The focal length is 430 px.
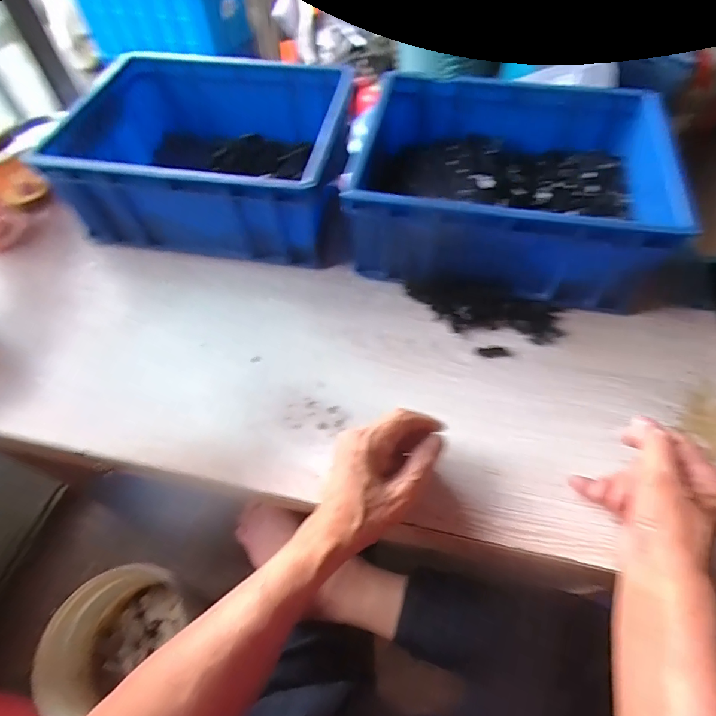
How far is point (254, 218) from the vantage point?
50.5 centimetres

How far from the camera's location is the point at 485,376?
467 millimetres

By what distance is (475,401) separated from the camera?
0.451 meters

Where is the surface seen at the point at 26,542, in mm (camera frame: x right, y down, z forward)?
(-941, 523, 1231)

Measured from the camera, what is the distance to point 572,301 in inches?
19.74

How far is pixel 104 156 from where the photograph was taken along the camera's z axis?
600 mm

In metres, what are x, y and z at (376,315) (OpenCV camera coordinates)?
(0.022, -0.050, 0.511)

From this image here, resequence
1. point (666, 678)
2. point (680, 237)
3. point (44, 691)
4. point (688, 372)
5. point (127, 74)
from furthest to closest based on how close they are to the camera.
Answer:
point (44, 691), point (127, 74), point (688, 372), point (680, 237), point (666, 678)

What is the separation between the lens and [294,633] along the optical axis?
0.490 meters

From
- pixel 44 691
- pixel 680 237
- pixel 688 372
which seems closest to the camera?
pixel 680 237

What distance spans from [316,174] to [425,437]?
29.1 centimetres

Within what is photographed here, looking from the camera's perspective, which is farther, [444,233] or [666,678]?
[444,233]

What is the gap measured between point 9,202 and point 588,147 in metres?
0.803

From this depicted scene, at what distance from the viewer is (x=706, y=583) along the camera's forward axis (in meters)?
0.282

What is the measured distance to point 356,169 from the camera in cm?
45.3

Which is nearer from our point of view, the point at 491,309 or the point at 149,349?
the point at 491,309

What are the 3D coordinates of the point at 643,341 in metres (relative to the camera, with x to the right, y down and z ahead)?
(0.324, -0.019, 0.492)

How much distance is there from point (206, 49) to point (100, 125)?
150.4 centimetres

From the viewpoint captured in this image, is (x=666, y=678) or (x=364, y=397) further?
(x=364, y=397)

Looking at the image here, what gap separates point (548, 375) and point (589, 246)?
138mm

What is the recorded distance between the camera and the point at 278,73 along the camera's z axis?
1.947 ft

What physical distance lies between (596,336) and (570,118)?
1.042ft

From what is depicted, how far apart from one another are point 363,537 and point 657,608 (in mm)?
204
